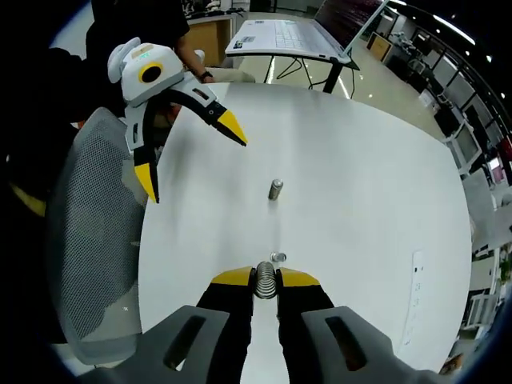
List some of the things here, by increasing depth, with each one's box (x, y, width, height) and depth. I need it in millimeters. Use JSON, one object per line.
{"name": "small metal cylinder", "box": [270, 252, 16, 10], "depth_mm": 226}
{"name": "small metal cylinder", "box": [268, 179, 15, 22], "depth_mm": 230}

